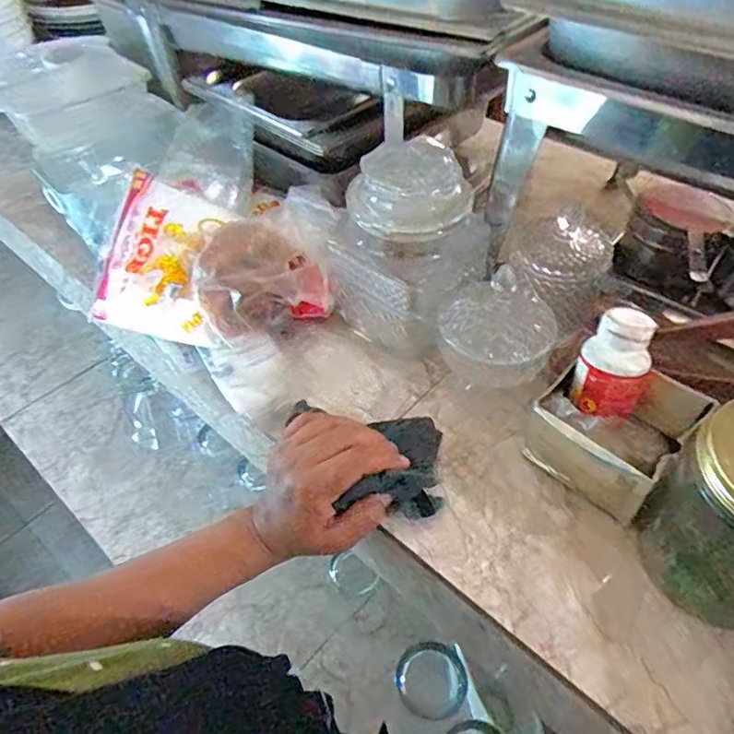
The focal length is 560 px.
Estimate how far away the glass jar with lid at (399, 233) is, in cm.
48.4
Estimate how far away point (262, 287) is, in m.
0.501
